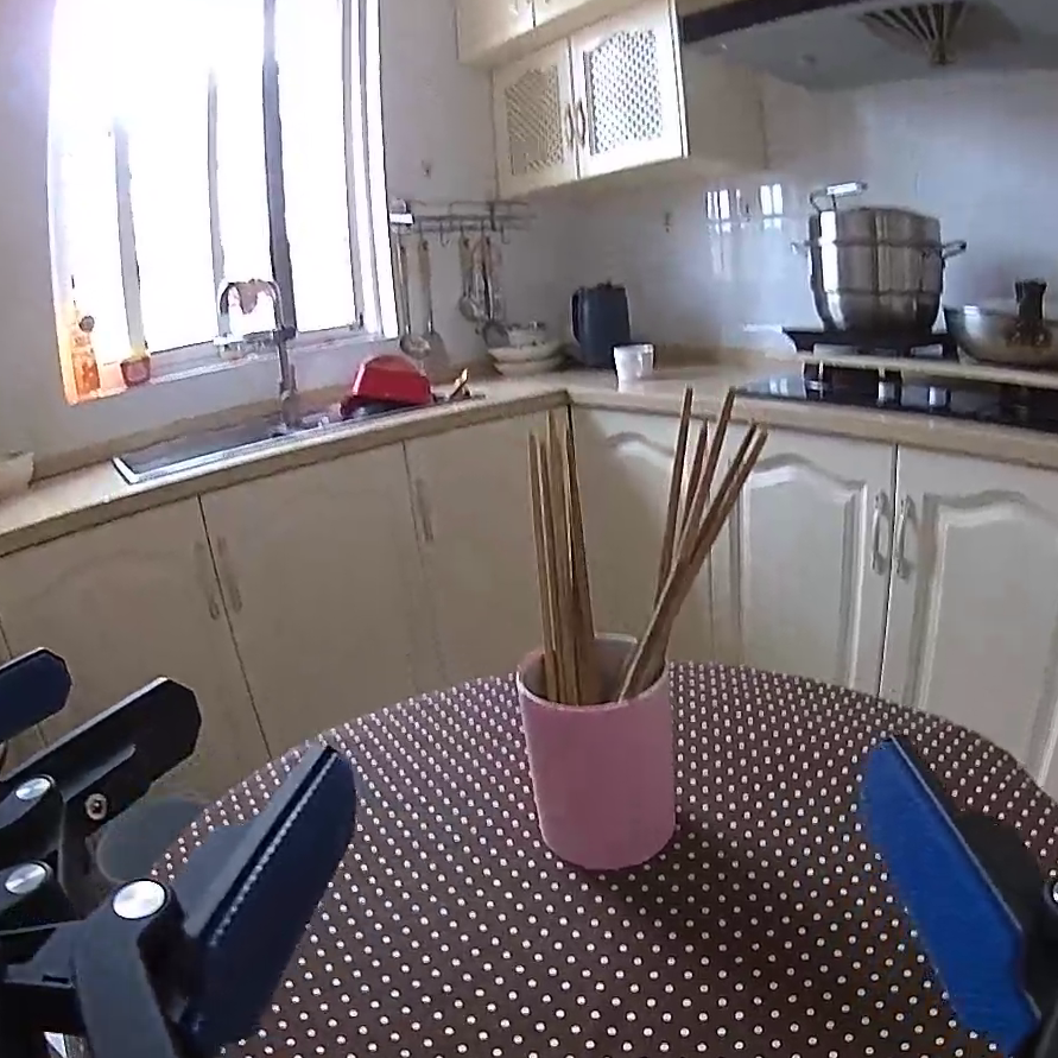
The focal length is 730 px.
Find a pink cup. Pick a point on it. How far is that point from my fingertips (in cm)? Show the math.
Where the fingertips would meet: pixel (617, 751), depth ≈ 12.9 cm
Pink cup: pixel (601, 764), depth ≈ 35.8 cm
Ahead = object depth - fingertip depth = 35.8 - 12.9 = 22.9 cm
Right of the fingertips ≈ -0.6 cm
Down from the fingertips ≈ 7.1 cm
Straight-line distance = sqrt(ahead^2 + right^2 + down^2) = sqrt(22.9^2 + (-0.6)^2 + 7.1^2) = 24.0 cm
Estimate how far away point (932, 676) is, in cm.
118.2
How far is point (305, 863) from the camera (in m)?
0.091
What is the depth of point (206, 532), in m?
1.156
